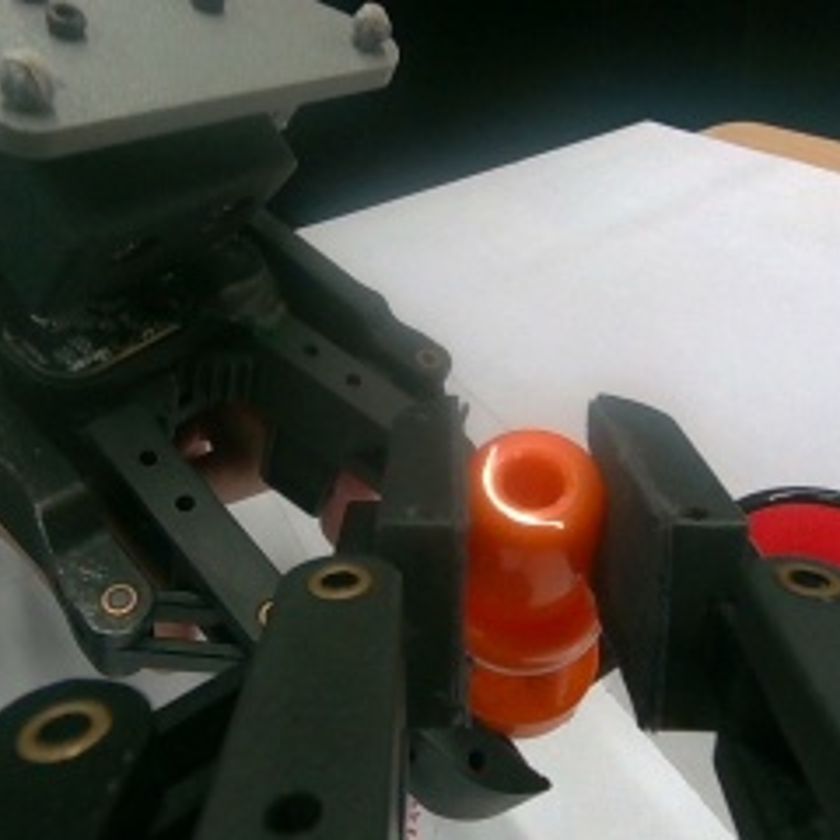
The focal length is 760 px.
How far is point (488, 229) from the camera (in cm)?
46.7
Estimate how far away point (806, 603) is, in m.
0.068
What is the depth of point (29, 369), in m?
0.115
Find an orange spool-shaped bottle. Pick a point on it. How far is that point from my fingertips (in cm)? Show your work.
Where the fingertips would meet: at (520, 477), depth ≈ 11.2 cm
Orange spool-shaped bottle: at (537, 495), depth ≈ 9.5 cm
Ahead = object depth - fingertip depth = 9.5 - 11.2 = -1.7 cm
Right of the fingertips ≈ 0.1 cm
Down from the fingertips ≈ 0.1 cm
Straight-line distance = √(ahead² + right² + down²) = √((-1.7)² + 0.1² + 0.1²) = 1.7 cm
